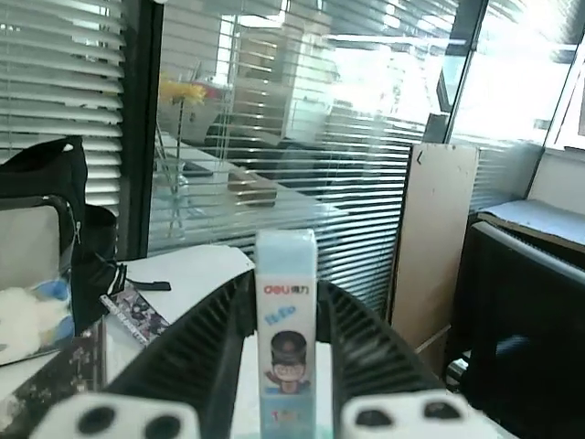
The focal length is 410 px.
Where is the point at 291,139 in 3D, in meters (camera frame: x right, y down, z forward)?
(-0.023, -0.169, 0.867)

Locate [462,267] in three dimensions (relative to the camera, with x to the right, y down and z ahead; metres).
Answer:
(0.534, 0.159, 1.375)

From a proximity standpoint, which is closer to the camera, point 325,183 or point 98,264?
point 98,264

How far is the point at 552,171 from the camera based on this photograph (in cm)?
158.2

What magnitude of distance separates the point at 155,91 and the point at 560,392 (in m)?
0.71

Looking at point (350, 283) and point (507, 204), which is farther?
point (507, 204)

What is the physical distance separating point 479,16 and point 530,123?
0.53 meters

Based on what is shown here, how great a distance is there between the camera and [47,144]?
0.47 meters

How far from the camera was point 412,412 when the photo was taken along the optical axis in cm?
7.3

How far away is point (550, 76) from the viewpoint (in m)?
1.43

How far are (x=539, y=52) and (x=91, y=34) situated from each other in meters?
1.32

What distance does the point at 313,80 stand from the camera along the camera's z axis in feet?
2.78

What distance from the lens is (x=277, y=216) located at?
91.2 centimetres

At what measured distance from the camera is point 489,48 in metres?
1.14

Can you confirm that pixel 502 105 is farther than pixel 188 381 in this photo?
Yes

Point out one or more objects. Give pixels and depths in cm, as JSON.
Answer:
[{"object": "black bag", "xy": [55, 183], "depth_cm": 42.7}, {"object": "tan board", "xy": [434, 229], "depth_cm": 118.8}]

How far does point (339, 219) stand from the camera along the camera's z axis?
1040 mm

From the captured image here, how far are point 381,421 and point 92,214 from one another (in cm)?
52.3
